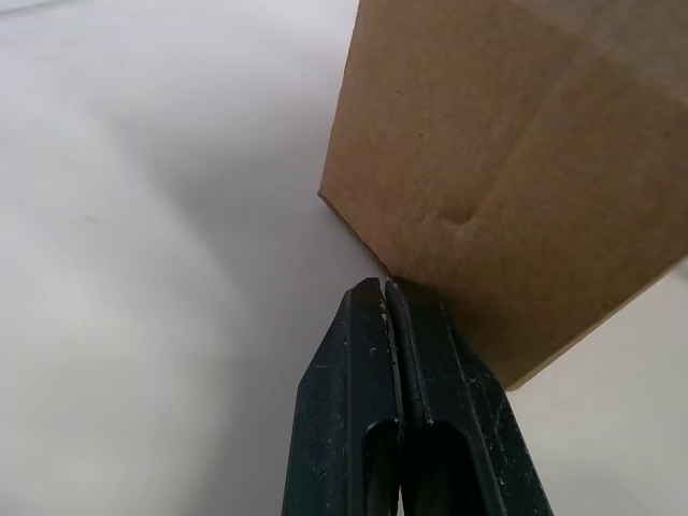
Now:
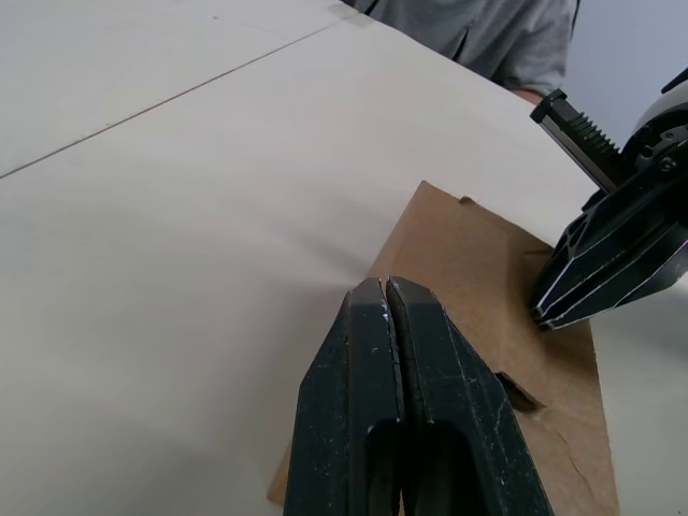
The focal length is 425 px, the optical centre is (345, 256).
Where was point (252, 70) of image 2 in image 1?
out of view
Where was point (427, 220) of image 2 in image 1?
moved
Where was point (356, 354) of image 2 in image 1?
on the gripper
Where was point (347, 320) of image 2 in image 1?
on the gripper
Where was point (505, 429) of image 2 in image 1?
on the gripper
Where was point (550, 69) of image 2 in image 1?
out of view
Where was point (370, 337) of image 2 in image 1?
on the gripper
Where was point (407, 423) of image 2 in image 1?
on the gripper
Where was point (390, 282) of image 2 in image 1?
on the gripper
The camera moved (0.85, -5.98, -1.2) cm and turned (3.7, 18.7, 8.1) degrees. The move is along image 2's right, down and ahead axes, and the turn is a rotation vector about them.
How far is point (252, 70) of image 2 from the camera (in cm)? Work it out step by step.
Match in image 1: out of view, so can't triangulate
Depth by eye ≈ 36.2 cm
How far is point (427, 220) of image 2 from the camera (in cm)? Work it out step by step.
Match in image 1: it moved, so can't triangulate
Depth by eye ≈ 14.3 cm
